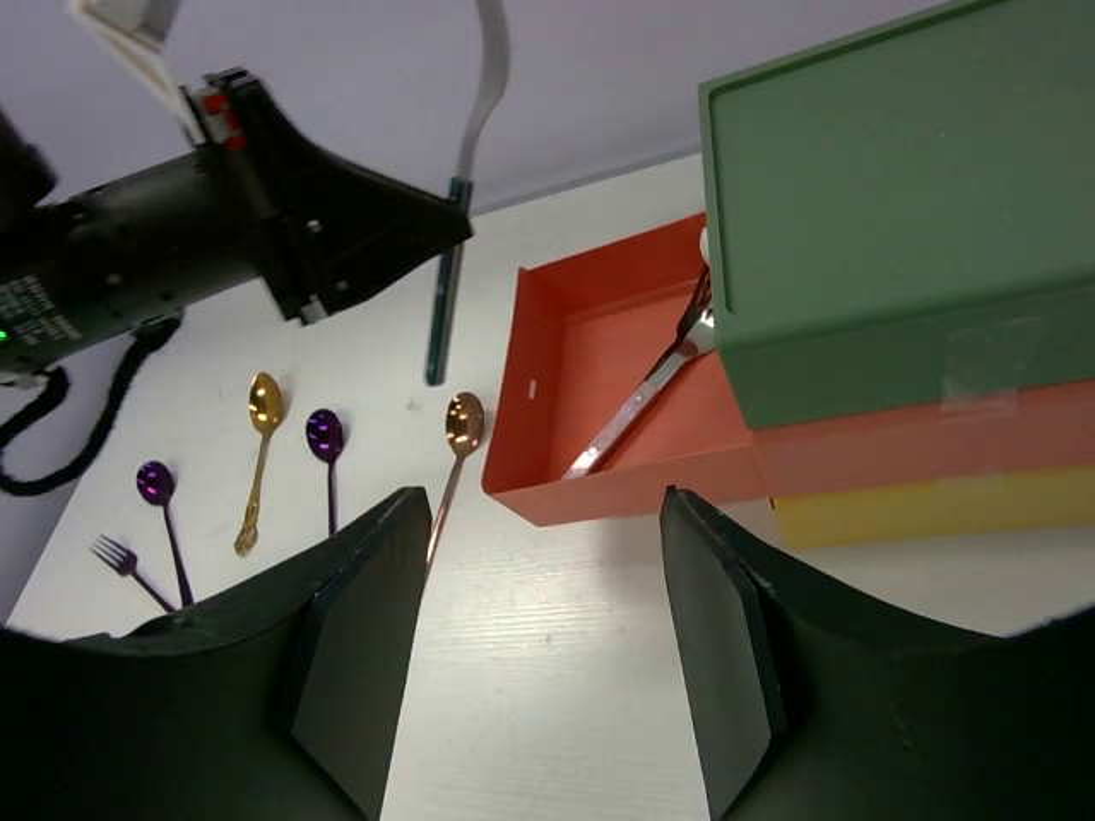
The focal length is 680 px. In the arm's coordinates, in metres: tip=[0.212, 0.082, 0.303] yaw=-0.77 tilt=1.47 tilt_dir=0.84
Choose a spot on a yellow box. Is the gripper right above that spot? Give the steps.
Yellow box: pixel (1054, 496)
Where the gripper would land: (756, 729)
Gap right in the picture: about 0.170 m
Gap up in the picture: about 0.089 m
Picture right, in the arm's axes = (cos(yaw), sin(yaw)) = (cos(-0.77), sin(-0.77)) = (0.718, -0.696)
Picture up, in the arm's axes = (-sin(yaw), cos(yaw)) = (0.696, 0.718)
Move = gap right * picture right + gap up * picture up = 0.170 * (0.718, -0.696) + 0.089 * (0.696, 0.718) = (0.184, -0.054) m
Goal = tip + move = (0.212, 0.082) + (0.184, -0.054) = (0.396, 0.028) m
Length of the move = sqrt(0.184^2 + (-0.054)^2) = 0.192 m
Lined up (within 0.02 m)? 0.192 >= 0.02, so no
